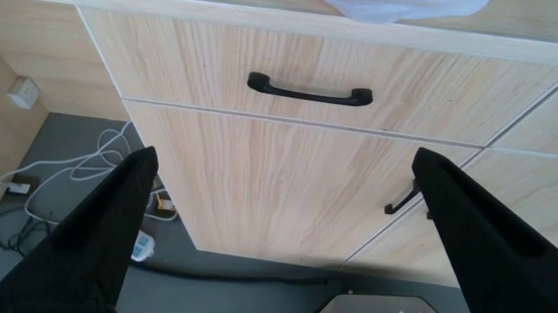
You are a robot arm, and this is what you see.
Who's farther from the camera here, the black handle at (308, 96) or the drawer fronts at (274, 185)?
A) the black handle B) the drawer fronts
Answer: B
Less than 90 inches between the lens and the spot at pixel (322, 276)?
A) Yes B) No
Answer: A
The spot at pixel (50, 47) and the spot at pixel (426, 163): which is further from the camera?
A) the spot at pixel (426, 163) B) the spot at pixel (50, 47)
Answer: B
